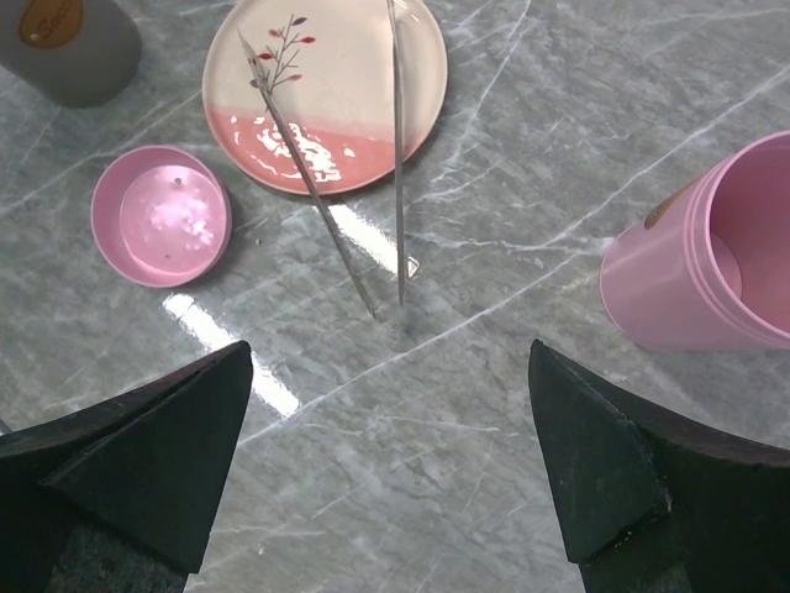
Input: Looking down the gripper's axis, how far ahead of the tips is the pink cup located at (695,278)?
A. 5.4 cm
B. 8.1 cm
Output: B
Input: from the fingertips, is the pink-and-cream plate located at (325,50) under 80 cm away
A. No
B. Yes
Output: B
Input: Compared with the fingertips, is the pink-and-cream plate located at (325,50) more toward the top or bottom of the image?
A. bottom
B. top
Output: B
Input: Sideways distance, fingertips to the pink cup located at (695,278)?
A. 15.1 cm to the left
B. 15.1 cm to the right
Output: B
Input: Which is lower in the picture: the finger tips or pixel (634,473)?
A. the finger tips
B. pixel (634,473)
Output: B
